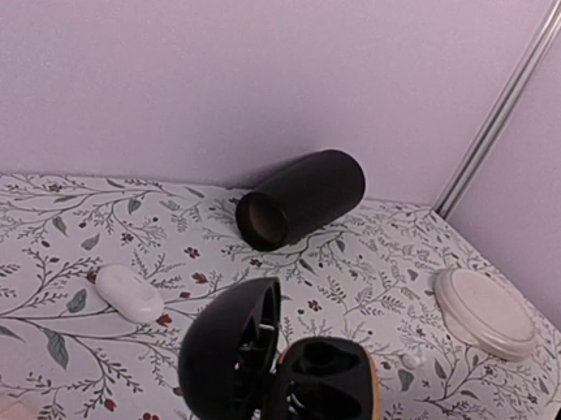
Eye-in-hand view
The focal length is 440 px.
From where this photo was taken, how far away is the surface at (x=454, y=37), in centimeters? That's 65.9cm.
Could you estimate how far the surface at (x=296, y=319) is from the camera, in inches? Close to 17.2in.
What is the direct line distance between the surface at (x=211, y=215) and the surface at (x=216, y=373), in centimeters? Roughly 47.4cm in a straight line.
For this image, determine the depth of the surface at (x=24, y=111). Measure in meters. 0.421m from the camera.
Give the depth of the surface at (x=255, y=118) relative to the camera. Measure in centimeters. Depth: 58.3cm.
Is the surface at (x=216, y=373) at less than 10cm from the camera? Yes.
